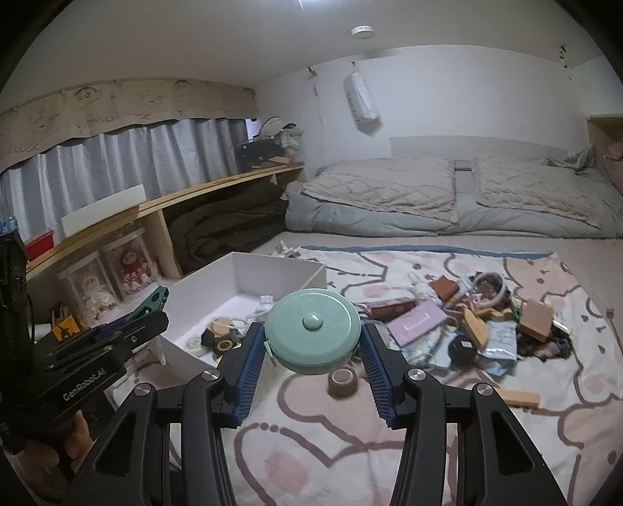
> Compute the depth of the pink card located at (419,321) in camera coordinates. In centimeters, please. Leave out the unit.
36.5
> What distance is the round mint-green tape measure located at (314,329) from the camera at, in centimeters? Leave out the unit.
11.4
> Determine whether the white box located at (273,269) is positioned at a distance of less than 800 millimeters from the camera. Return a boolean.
True
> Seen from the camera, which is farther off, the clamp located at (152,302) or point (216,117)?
point (216,117)
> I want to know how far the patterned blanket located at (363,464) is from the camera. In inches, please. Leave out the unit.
7.8
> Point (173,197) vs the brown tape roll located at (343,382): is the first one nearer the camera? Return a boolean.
False
